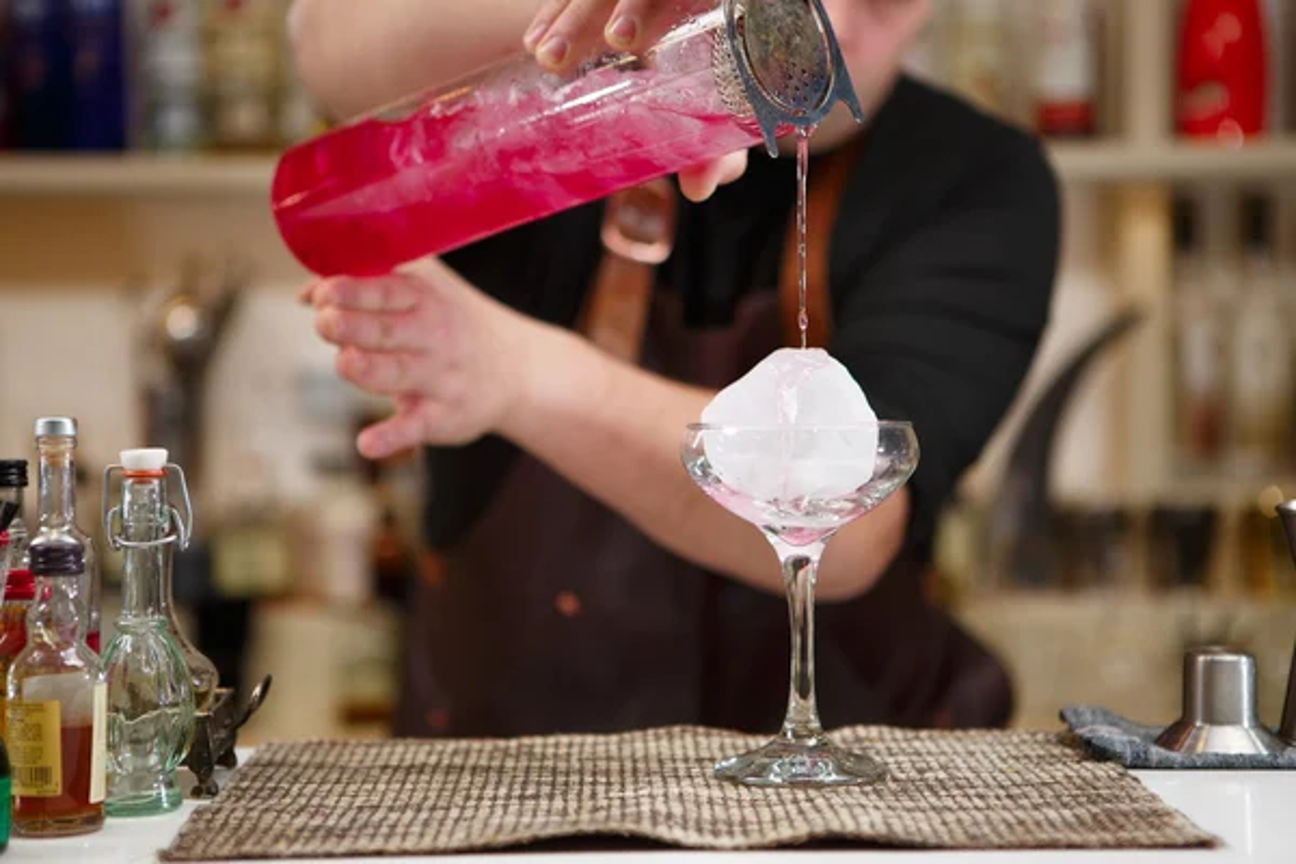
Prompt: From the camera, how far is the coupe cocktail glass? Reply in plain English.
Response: 1.163 m or so.

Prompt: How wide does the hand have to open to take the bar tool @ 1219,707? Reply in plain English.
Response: 0.048 m wide.

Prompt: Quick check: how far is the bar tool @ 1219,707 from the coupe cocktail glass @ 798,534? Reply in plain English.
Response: Best guess: 0.216 m.

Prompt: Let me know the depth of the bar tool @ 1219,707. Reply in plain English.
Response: I'd say 1.220 m.

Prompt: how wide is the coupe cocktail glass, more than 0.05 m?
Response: Yes.

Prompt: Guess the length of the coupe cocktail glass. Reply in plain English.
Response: Probably 0.150 m.

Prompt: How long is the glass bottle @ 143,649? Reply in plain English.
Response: It comes to about 0.149 m.

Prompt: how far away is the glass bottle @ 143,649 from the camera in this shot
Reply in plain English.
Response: 1.109 m, roughly.

